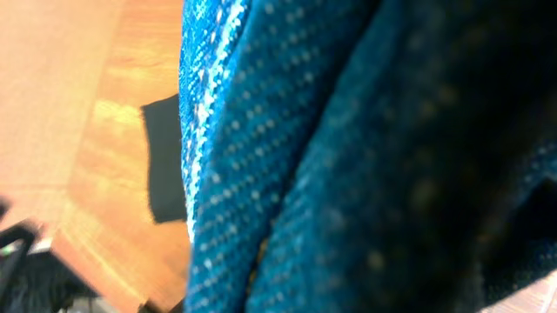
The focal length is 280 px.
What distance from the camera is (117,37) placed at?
2.506ft

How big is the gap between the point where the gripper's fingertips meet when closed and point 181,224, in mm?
513

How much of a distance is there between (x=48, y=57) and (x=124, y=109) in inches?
8.35

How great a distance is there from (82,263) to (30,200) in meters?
0.219

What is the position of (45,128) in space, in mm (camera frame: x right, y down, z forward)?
(-586, -69, 711)

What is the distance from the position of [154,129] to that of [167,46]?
23.3 cm

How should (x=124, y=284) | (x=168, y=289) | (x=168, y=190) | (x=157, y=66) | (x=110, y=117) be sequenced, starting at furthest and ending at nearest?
(x=110, y=117) → (x=157, y=66) → (x=124, y=284) → (x=168, y=289) → (x=168, y=190)

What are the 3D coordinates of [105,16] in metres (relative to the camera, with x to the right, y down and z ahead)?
(-0.453, -0.369, 0.744)

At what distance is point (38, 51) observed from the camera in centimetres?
65.9

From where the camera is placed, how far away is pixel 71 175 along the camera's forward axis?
2.547 ft

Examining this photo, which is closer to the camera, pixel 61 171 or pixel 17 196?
pixel 17 196

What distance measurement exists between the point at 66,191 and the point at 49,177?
0.188 ft

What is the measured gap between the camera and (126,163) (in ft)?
2.190

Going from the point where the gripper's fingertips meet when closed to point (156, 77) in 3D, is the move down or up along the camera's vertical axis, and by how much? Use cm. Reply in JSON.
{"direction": "up", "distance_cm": 21.8}

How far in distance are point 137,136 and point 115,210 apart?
18.3 cm

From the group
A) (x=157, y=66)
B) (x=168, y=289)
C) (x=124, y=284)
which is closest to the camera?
(x=168, y=289)

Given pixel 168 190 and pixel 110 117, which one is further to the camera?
pixel 110 117

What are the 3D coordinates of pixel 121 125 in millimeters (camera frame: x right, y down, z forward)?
(-384, -74, 698)

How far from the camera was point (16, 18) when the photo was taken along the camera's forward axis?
0.615 meters

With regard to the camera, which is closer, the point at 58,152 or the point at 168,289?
the point at 168,289

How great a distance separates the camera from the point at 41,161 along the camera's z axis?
28.41 inches

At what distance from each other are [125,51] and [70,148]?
0.306m

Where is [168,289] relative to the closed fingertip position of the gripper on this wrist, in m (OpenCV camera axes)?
(-0.212, 0.229, 0.458)

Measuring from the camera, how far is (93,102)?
77.7 cm

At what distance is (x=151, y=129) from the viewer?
0.555 m

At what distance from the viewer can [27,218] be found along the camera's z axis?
0.732m
